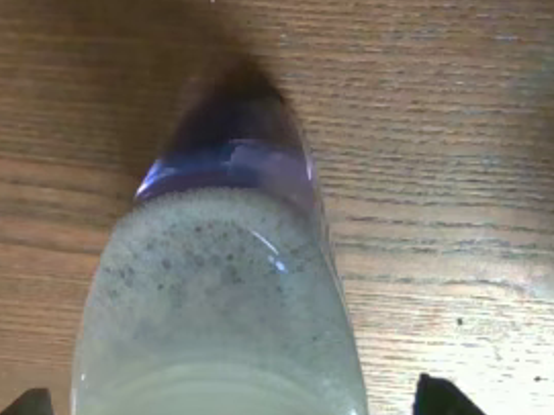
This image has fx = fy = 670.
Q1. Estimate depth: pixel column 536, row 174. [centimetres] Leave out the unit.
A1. 19.7

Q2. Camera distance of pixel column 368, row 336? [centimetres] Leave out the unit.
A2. 21.4

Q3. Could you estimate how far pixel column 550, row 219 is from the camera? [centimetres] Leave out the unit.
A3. 20.1

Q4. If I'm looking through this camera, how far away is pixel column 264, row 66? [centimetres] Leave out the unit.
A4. 18.5

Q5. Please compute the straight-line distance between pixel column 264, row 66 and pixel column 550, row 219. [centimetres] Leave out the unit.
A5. 9.4

